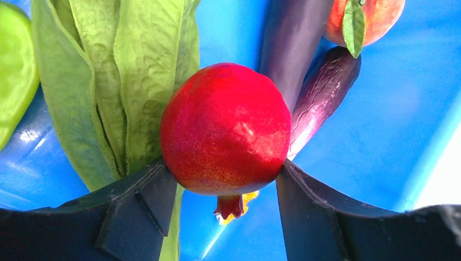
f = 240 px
Question: Which of the crinkled green lettuce leaf at <130, 81> or the red round plastic fruit at <225, 127> would a wiper moving upward from the image's bottom border reach sooner?
Answer: the red round plastic fruit

Question: Reading the picture as a north-up map, is the red round plastic fruit at <225, 127> further south than the crinkled green lettuce leaf at <130, 81>?
Answer: yes

Question: Annotating this image, I draw a line starting at the crinkled green lettuce leaf at <130, 81> and ending at the gripper. Does it head left or right?
Answer: right

Question: Which way should the camera pan to push the crinkled green lettuce leaf at <130, 81> further from the centre of the view, right or left?
Answer: right

